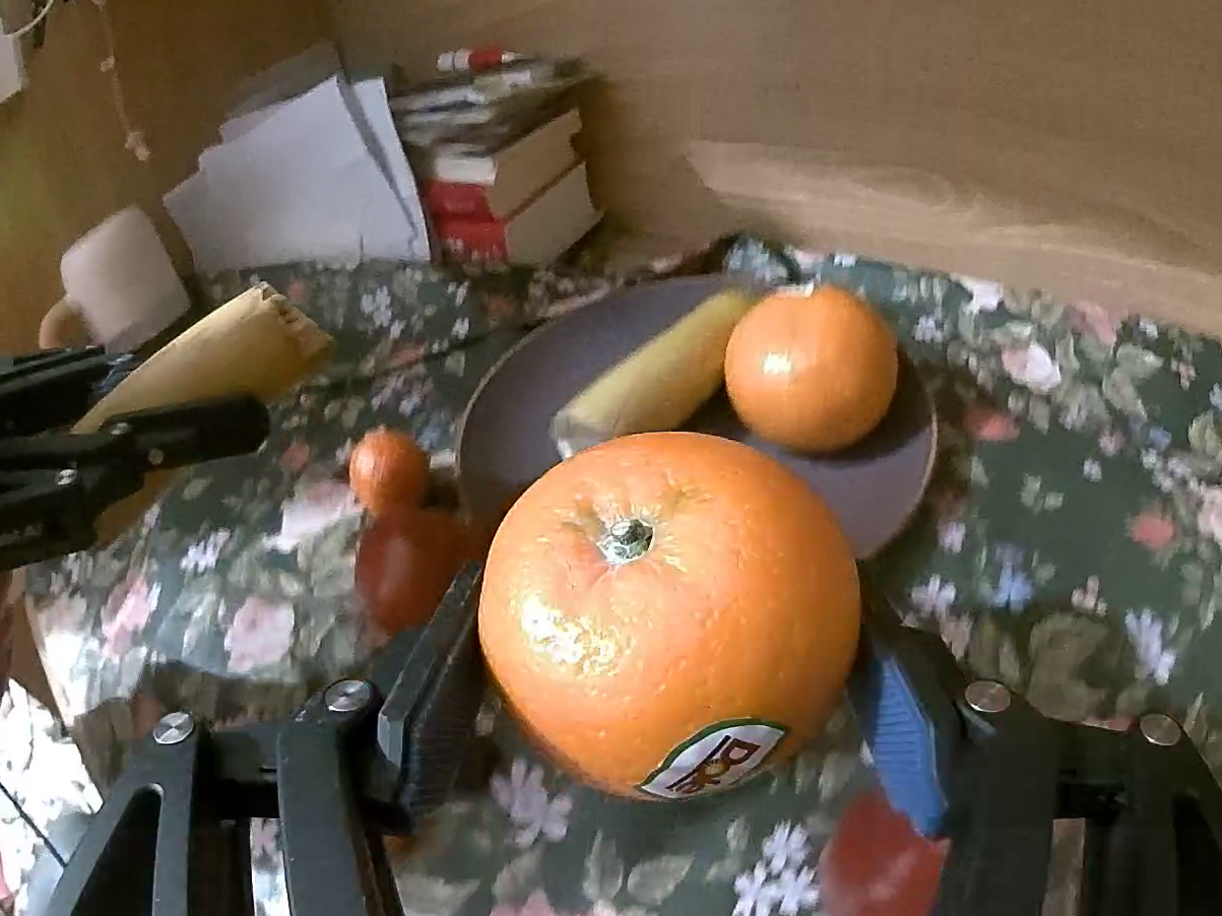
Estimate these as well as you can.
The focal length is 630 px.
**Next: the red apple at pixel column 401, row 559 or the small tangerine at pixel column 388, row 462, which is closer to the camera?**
the red apple

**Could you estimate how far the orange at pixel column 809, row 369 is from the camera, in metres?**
0.213 metres

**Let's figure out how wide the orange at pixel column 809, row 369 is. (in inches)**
2.6 inches

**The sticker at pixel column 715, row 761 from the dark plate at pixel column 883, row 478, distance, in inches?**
6.4 inches

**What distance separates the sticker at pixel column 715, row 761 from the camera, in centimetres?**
7.9 centimetres

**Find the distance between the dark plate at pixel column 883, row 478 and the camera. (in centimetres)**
22.1 centimetres

